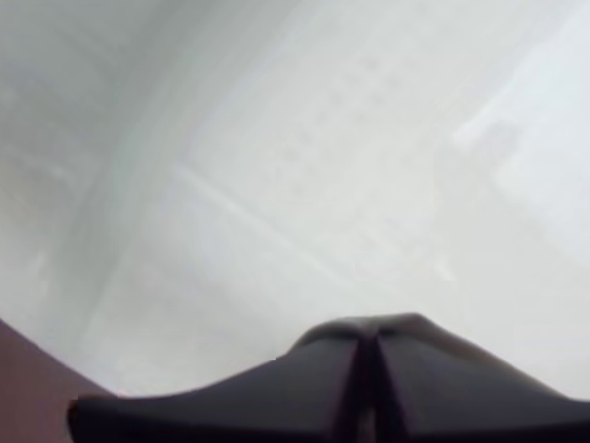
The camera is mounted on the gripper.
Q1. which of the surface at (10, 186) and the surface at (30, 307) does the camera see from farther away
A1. surface at (30, 307)

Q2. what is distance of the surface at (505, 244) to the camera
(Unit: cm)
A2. 50.3

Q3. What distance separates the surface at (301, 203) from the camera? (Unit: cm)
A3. 48.4

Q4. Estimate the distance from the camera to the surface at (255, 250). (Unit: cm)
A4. 50.9

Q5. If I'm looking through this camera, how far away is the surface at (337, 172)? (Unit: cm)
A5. 46.8

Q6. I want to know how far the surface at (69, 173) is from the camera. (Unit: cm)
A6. 47.0

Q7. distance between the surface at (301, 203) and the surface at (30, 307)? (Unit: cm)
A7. 44.4

